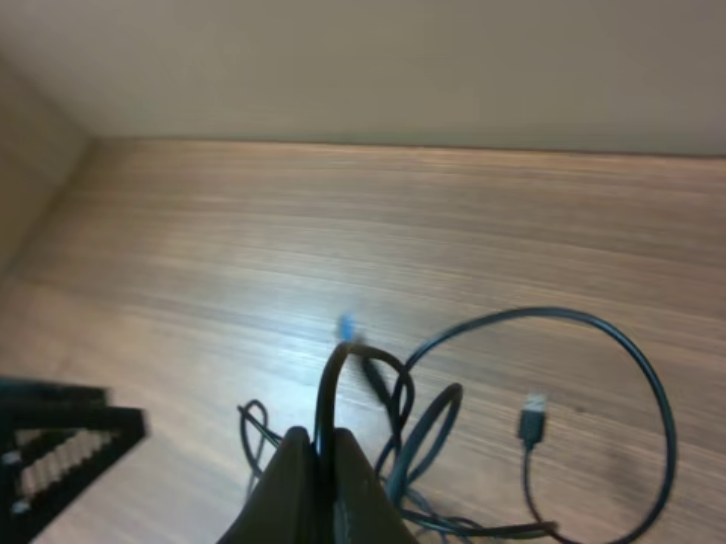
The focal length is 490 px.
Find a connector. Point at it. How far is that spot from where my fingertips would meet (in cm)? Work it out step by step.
Where the fingertips would meet: at (320, 451), depth: about 9.5 cm
Connector: at (533, 410), depth: about 36.9 cm
Ahead = object depth - fingertip depth = 36.9 - 9.5 = 27.4 cm
Right of the fingertips: about 16.0 cm
Down from the fingertips: about 7.0 cm
Straight-line distance = sqrt(ahead^2 + right^2 + down^2) = sqrt(27.4^2 + 16.0^2 + 7.0^2) = 32.5 cm
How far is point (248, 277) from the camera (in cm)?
55.5
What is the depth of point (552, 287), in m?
0.403
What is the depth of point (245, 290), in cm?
54.7
